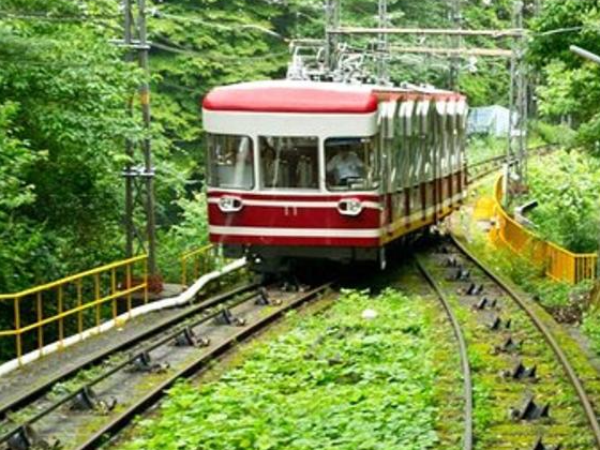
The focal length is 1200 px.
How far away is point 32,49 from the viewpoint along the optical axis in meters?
18.5

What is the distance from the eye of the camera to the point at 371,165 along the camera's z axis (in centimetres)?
1841

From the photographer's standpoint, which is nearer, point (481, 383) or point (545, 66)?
point (481, 383)

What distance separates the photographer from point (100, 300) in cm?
1801

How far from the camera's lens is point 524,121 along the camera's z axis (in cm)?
3914

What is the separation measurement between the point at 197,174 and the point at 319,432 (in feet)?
97.1

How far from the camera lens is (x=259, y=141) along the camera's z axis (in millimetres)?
18371

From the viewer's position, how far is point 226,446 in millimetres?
10604

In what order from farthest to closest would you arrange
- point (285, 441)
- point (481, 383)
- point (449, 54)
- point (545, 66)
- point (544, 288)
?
point (449, 54), point (545, 66), point (544, 288), point (481, 383), point (285, 441)

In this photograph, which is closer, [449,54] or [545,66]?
[545,66]

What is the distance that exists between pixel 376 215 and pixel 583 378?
5639 mm

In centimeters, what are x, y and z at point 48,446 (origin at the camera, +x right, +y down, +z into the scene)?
(-222, 195, 1091)

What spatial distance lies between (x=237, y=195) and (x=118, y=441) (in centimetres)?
794

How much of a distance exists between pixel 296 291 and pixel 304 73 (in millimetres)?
3931

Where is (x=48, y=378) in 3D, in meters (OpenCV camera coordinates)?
(-2.75, 1.68, 13.47)

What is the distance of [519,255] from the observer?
92.9ft

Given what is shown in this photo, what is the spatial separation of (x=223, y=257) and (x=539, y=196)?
18985mm

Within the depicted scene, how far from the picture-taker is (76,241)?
22.8 metres

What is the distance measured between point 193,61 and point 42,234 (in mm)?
15374

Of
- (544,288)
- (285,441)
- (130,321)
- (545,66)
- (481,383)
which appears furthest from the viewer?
(545,66)

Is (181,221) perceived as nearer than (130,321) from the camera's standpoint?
No

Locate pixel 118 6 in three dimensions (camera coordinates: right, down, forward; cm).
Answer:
(-442, -532, 2926)

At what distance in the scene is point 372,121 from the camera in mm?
18265
